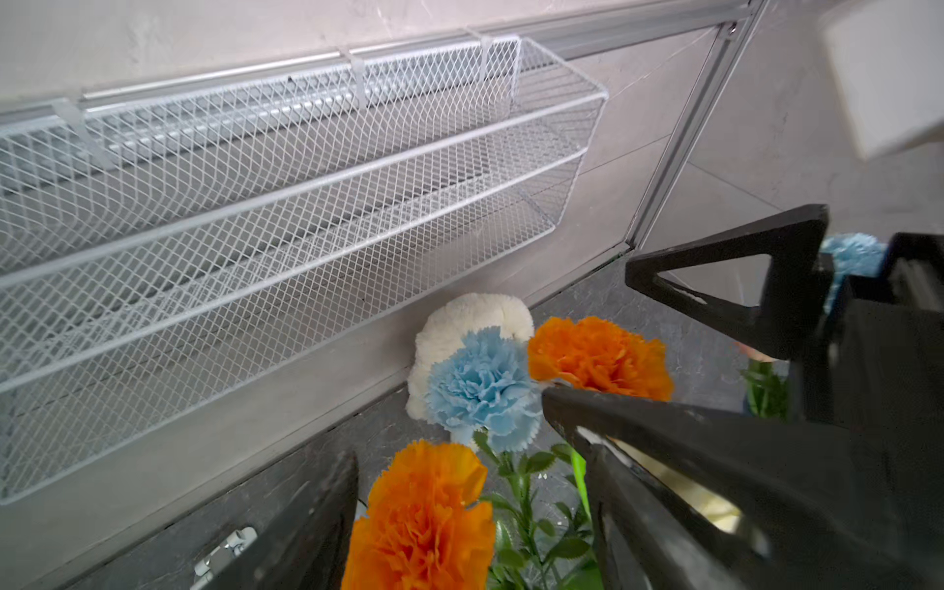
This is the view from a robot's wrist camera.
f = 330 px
The gripper tips — how far from the pale blue carnation at pixel (483,388), in inches?

3 in.

does the gripper need to shift left to line up with the orange carnation at pixel (424,539)
Return a boolean.

True

